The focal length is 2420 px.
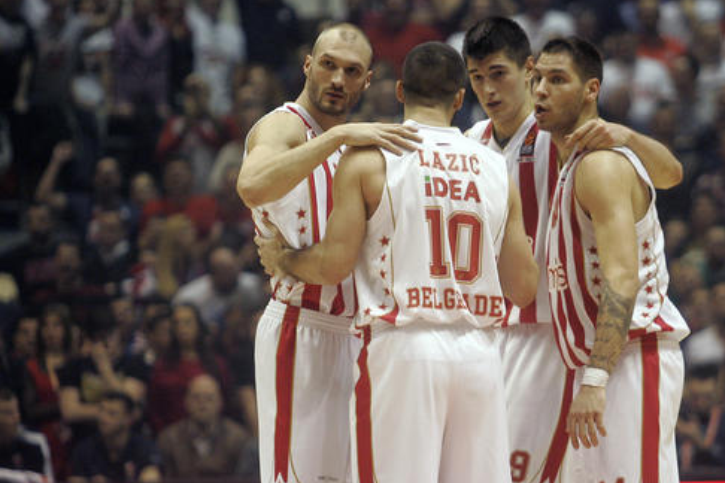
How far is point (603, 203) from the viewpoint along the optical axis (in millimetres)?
9082

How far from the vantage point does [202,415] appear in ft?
56.4

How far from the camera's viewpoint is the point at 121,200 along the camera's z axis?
71.5ft

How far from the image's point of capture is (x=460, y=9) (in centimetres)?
2453

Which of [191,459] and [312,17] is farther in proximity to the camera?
[312,17]

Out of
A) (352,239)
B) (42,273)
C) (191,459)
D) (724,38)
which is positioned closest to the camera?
(352,239)

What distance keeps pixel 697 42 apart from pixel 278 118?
14.8 metres

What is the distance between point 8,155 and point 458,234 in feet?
44.5

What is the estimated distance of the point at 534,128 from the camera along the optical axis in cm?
1059

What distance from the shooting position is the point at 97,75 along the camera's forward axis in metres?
23.6

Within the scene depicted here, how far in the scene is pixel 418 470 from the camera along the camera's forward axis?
28.0ft

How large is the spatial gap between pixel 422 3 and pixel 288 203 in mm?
15515

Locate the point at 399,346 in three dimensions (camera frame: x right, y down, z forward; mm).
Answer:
(131, 377, 8677)

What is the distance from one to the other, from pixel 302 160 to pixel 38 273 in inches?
455

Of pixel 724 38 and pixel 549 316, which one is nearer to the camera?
pixel 549 316

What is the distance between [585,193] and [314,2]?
18638mm

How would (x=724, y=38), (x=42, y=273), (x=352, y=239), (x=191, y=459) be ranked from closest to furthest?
(x=352, y=239), (x=191, y=459), (x=42, y=273), (x=724, y=38)

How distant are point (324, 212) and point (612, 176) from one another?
4.29ft

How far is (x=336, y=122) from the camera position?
1024 centimetres

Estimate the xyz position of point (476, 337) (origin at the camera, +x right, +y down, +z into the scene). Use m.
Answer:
(0.42, 0.35, 8.91)

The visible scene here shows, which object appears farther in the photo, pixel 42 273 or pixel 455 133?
pixel 42 273

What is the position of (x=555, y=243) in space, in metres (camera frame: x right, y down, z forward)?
(0.78, 0.01, 9.76)

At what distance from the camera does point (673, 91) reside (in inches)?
922
